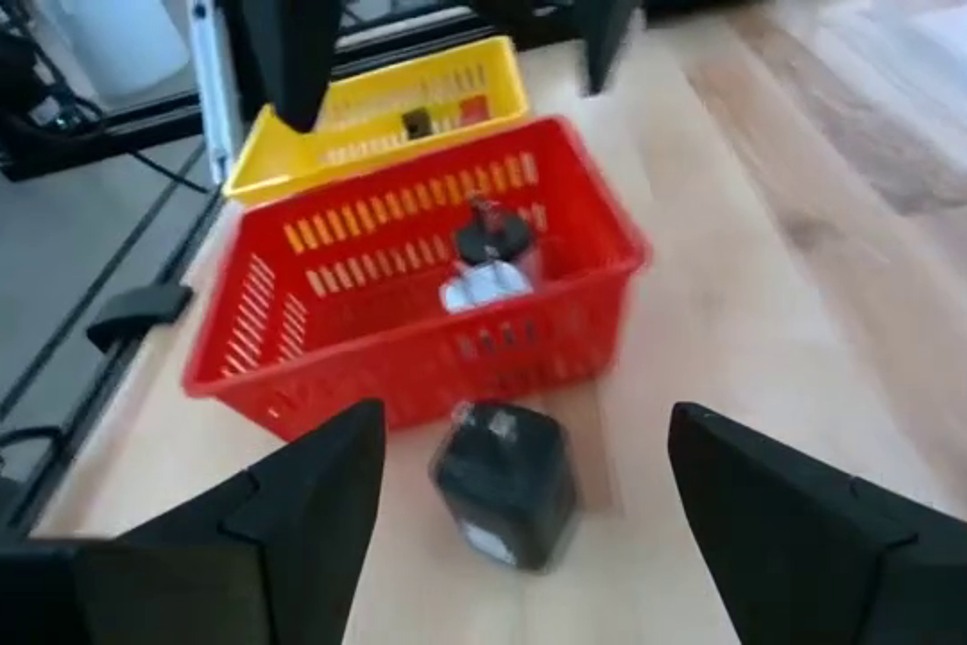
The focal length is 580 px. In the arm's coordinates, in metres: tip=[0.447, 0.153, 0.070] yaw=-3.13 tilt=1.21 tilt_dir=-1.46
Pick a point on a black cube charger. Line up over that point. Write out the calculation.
Black cube charger: at (507, 475)
Going straight down, the gripper lands at: (594, 604)
Offset right in the image ≈ -0.015 m
Offset up in the image ≈ 0.019 m
Image right, in the arm's axes = (cos(yaw), sin(yaw)) = (cos(-3.13), sin(-3.13)) = (-1.000, -0.012)
Image up, in the arm's axes = (-sin(yaw), cos(yaw)) = (0.012, -1.000)
Move = offset right * image right + offset up * image up = -0.015 * (-1.000, -0.012) + 0.019 * (0.012, -1.000) = (0.015, -0.019) m
Goal = tip + move = (0.447, 0.153) + (0.015, -0.019) = (0.462, 0.134) m
Length of the move = sqrt(0.015^2 + (-0.019)^2) = 0.024 m
Lined up before the move (within 0.02 m)? 0.024 >= 0.02, so no
